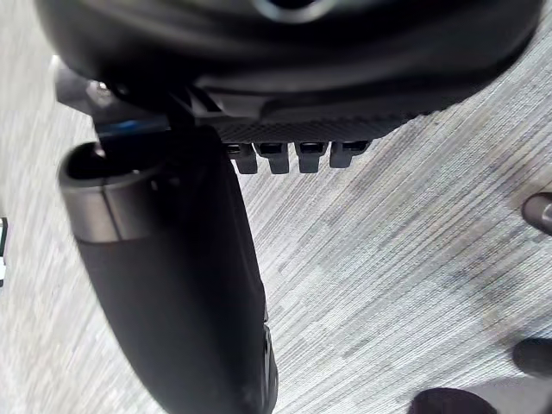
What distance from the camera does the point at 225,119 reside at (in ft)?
0.18

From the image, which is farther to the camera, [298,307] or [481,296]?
[298,307]

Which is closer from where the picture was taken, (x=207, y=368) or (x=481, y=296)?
(x=207, y=368)

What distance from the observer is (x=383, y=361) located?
576 mm

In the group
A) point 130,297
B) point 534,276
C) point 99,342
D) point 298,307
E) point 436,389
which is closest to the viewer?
point 130,297

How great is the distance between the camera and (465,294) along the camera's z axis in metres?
0.49

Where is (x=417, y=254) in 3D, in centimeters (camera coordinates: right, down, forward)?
(27.8, 8.9, 53.3)

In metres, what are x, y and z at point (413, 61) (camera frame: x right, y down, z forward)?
(0.021, -0.024, 0.042)

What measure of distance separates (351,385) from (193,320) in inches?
28.25

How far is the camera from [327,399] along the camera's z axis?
25.66 inches

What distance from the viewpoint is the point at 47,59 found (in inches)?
70.52

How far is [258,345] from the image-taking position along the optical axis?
0.197 feet

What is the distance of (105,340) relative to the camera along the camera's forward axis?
1.34 metres

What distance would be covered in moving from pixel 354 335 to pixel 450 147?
1.491 feet

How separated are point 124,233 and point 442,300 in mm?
608

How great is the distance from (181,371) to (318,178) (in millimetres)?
618

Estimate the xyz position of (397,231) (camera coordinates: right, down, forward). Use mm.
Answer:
(244, 43, 552)

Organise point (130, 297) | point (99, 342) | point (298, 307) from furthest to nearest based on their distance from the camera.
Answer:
point (99, 342), point (298, 307), point (130, 297)

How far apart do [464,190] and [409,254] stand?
0.524 ft

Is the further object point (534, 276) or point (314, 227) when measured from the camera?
point (314, 227)

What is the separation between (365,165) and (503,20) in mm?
571

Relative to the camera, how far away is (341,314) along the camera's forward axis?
0.62 m

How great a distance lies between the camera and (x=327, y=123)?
6.1 centimetres
